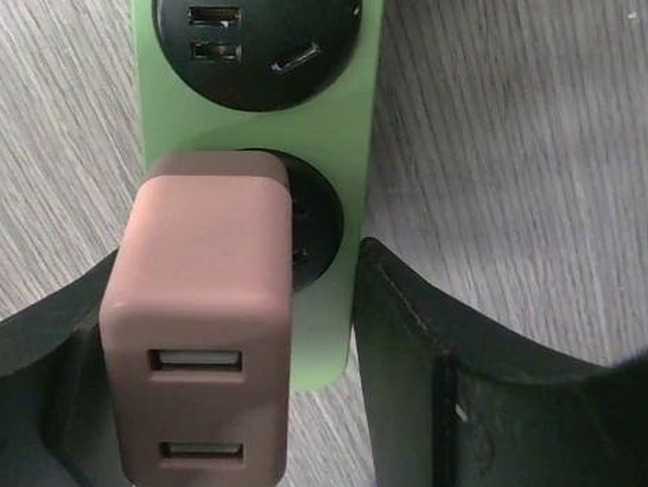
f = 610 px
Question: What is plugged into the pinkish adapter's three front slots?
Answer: The adapter's front has two slots, not three, and nothing is plugged into them.

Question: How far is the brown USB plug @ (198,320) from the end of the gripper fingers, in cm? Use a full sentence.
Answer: The separation between the fingertips and the brown USB plug @ (198,320) measures 6.6 centimeters.

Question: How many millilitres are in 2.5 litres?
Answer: 2500 millilitres

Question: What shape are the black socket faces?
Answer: Round, like discs

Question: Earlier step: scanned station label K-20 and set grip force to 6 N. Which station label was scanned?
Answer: The scanned station label was K-20.

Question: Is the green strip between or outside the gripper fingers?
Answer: Between

